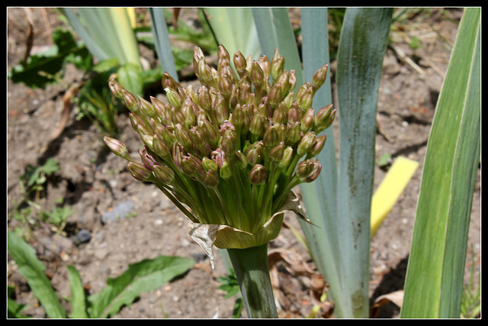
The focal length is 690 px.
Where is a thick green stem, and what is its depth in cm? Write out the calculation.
Location: (255, 280)
Endpoints: (246, 248), (264, 317)
Span in pixels = sqrt((264 - 246)^2 + (317 - 248)^2) = 71 px
Physical span: about 2.1 cm
Distance from the camera = focal length * physical span / span in pixels = 690 * 2.1 / 71 = 20.4 cm
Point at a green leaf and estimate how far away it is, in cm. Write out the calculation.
Location: (447, 184)
Endpoints: (428, 317), (472, 8)
Span in pixels = sqrt((472 - 428)^2 + (317 - 8)^2) = 312 px
Physical span: about 10.5 cm
Distance from the camera = focal length * physical span / span in pixels = 690 * 10.5 / 312 = 23.2 cm
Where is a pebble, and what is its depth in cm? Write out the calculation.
Location: (118, 211)
Endpoints: (101, 221), (133, 203)
Span in pixels = sqrt((133 - 101)^2 + (221 - 203)^2) = 37 px
Physical span: about 2.0 cm
Distance from the camera = focal length * physical span / span in pixels = 690 * 2.0 / 37 = 37.3 cm
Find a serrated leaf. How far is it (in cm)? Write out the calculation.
Location: (136, 283)
Endpoints: (88, 309), (190, 258)
Span in pixels = sqrt((190 - 88)^2 + (309 - 258)^2) = 114 px
Physical span: about 5.4 cm
Distance from the camera = focal length * physical span / span in pixels = 690 * 5.4 / 114 = 32.7 cm
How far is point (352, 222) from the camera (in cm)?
26.8
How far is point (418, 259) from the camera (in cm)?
24.2
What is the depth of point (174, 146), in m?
0.189
